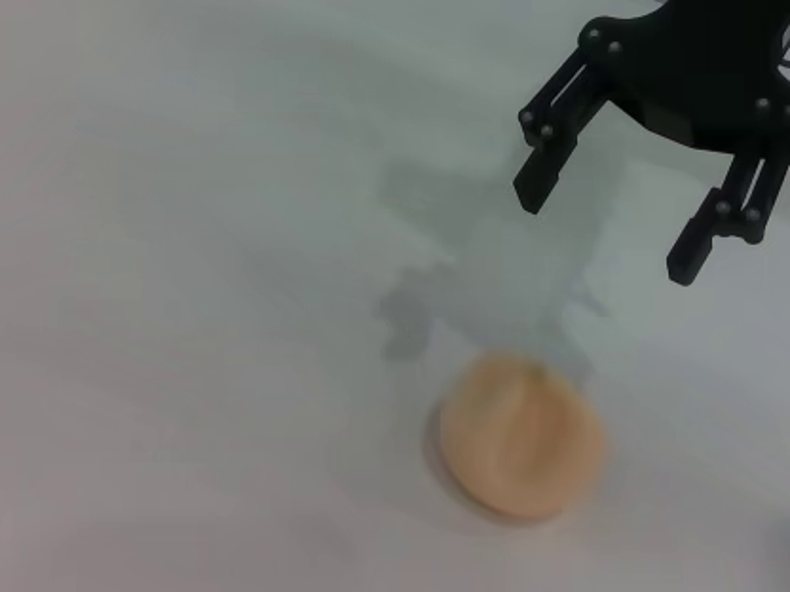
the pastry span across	6.7 centimeters
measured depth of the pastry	45.5 centimeters
